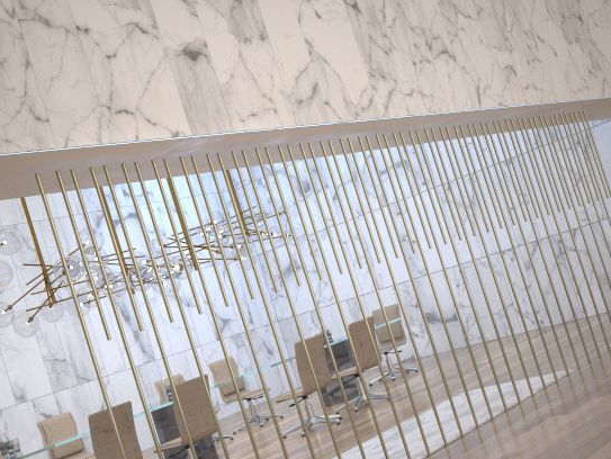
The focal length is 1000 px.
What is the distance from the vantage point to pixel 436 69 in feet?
27.4

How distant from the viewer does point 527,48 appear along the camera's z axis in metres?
9.73

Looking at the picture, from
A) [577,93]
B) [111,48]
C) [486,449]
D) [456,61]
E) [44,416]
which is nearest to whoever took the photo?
[111,48]

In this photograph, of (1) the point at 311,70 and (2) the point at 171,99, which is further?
(1) the point at 311,70

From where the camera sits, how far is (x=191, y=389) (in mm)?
9494

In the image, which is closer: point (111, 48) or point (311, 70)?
point (111, 48)

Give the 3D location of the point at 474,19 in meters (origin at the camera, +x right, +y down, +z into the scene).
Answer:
(1.50, -1.87, 9.09)

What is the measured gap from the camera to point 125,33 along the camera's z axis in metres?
5.84

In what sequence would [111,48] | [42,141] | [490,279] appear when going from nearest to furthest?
1. [42,141]
2. [111,48]
3. [490,279]

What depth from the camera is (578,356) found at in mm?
10308

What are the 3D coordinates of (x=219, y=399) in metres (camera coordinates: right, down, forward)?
(-1.41, 2.82, 16.34)

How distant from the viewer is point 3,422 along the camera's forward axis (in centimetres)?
1334

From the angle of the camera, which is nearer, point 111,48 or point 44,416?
point 111,48

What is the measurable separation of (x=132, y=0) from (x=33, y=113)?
3.76ft

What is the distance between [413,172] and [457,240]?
290 inches

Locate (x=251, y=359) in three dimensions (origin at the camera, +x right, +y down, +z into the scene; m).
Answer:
(-0.94, 2.25, 17.14)

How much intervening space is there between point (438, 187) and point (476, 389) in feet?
19.3

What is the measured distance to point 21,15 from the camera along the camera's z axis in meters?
5.32

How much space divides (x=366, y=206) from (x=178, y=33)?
1037cm

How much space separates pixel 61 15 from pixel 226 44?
127 centimetres

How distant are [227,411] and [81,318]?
37.1 ft

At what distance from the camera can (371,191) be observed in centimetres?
1625

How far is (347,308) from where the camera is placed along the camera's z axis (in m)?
16.9
